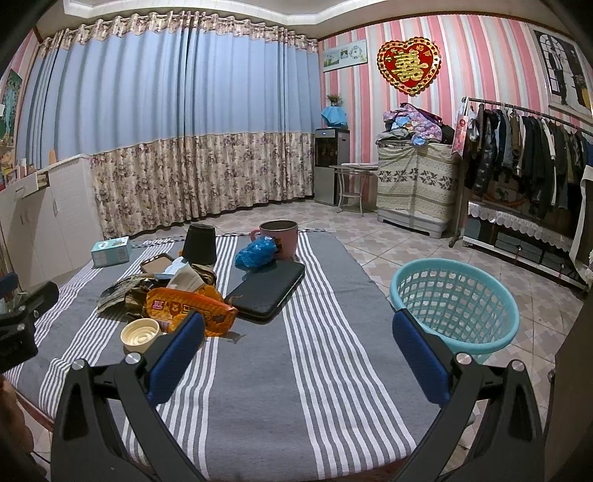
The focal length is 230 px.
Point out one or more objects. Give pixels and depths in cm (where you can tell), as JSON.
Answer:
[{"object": "blue-green basket", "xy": [456, 307], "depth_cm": 39.4}, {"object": "crumpled blue bag", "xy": [257, 252], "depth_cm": 39.5}, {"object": "pink mug", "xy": [280, 239], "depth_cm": 43.6}, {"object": "rack", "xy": [526, 156]}, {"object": "black case", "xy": [267, 289], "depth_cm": 34.4}]

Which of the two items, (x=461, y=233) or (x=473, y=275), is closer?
(x=473, y=275)

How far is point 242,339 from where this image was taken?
0.263 metres

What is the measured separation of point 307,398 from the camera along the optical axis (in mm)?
183

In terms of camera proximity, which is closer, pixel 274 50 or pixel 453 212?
pixel 453 212

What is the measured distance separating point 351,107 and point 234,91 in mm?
1506

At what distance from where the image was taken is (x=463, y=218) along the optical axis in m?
1.747

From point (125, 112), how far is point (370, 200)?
293.1cm

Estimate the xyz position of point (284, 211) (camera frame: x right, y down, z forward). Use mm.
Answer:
(-153, -368, 2665)

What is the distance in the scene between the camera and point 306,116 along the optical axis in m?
2.818

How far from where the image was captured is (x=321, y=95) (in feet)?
9.362

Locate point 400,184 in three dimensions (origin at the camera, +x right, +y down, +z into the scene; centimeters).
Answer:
(97.2, -55.7, 196.3)

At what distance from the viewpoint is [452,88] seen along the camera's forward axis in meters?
1.538

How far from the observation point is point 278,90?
2453 millimetres

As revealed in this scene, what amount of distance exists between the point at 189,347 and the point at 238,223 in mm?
2277

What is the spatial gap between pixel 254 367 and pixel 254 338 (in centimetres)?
4.9

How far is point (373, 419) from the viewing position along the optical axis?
0.153 meters

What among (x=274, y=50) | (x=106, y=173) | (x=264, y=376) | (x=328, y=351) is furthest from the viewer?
(x=274, y=50)
